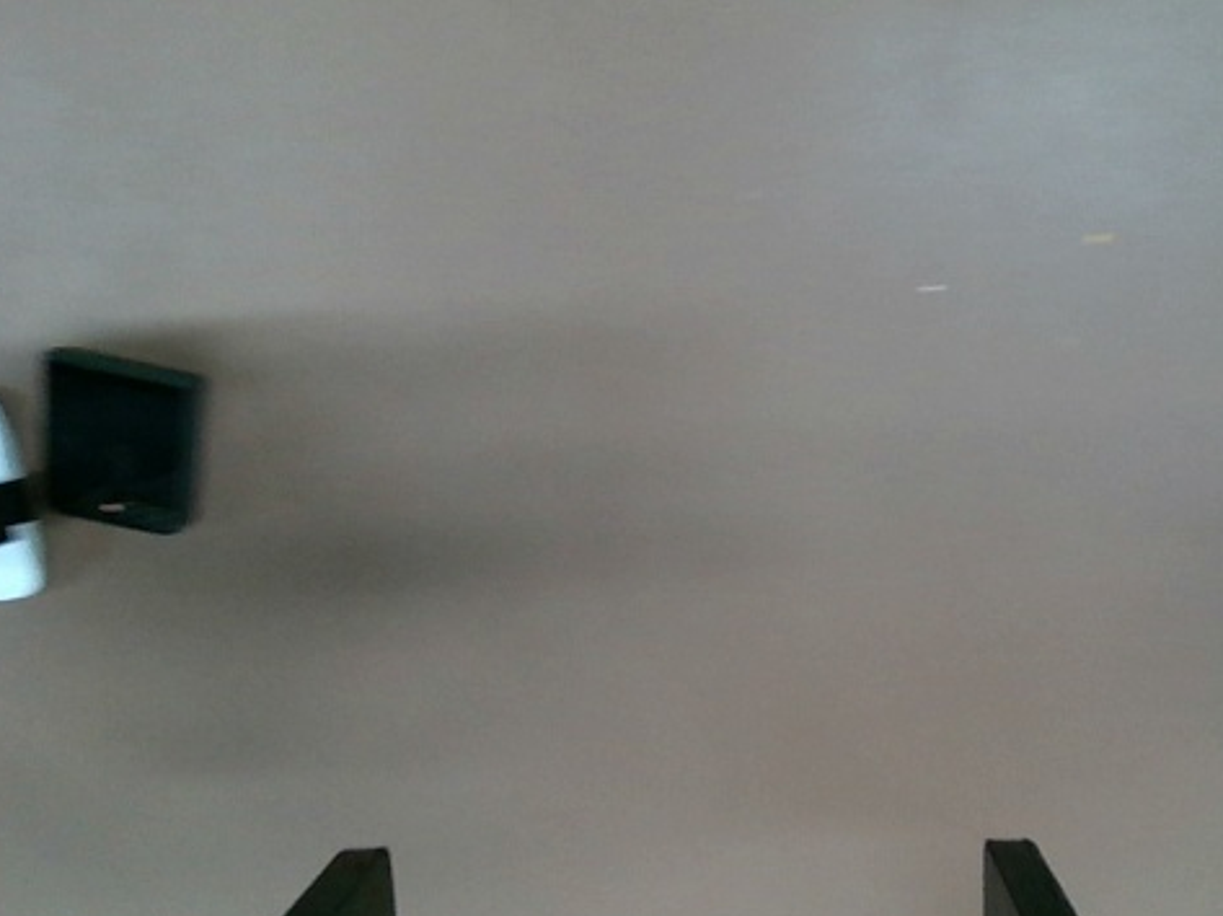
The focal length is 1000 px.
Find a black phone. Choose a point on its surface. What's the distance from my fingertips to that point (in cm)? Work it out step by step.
Where the fingertips would meet: at (690, 862), depth ≈ 16.4 cm
Black phone: at (120, 415), depth ≈ 49.1 cm
Ahead = object depth - fingertip depth = 49.1 - 16.4 = 32.7 cm
Right of the fingertips ≈ -30.4 cm
Down from the fingertips ≈ -10.1 cm
Distance = √(ahead² + right² + down²) = √(32.7² + (-30.4)² + (-10.1)²) = 45.8 cm
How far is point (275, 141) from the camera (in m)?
0.468
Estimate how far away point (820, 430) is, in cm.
50.5
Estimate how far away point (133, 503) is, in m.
0.503
